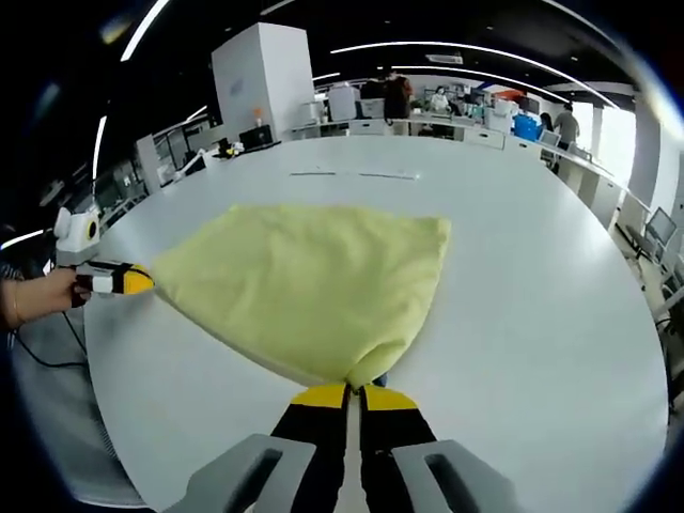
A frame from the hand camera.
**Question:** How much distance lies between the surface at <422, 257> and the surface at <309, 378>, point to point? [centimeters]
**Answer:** Just about 14.6 cm.

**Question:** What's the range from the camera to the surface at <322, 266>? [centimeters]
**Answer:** 21.3 cm.

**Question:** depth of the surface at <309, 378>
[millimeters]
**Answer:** The surface at <309, 378> sits about 135 mm away.

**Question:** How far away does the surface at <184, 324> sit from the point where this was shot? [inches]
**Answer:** It's about 7.0 in away.

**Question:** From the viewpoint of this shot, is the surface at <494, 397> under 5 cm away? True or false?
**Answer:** false

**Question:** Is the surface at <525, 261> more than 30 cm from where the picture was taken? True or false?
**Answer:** false

